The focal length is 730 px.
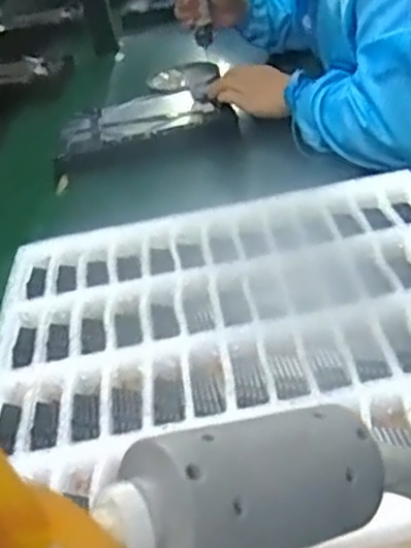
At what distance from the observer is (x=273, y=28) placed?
1.065 m

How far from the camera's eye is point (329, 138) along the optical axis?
820 mm

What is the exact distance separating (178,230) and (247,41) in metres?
0.607

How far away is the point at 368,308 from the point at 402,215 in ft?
0.362

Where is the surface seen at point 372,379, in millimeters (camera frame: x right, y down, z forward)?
(100, 63, 428)

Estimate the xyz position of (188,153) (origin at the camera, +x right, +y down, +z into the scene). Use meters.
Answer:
(-0.021, -0.154, 0.928)

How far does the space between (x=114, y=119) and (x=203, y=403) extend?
2.039 ft

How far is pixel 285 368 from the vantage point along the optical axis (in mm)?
447

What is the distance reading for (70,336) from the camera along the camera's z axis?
0.514 m

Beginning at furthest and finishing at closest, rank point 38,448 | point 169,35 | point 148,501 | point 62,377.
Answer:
point 169,35 → point 62,377 → point 38,448 → point 148,501

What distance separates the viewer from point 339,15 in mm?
786

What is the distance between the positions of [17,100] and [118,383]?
895 mm

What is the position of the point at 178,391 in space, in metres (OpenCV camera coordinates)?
(-0.016, 0.072, 0.452)

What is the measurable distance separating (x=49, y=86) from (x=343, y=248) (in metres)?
0.827

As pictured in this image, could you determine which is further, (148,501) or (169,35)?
(169,35)

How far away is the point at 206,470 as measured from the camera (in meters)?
0.091

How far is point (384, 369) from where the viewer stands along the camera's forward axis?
0.428 m

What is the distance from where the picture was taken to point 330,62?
0.854m

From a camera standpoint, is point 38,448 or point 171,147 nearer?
point 38,448

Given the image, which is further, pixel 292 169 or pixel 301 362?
pixel 292 169

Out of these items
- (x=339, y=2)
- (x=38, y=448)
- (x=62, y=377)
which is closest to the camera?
(x=38, y=448)

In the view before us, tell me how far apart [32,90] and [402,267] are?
0.894 metres

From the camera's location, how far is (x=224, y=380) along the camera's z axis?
451mm
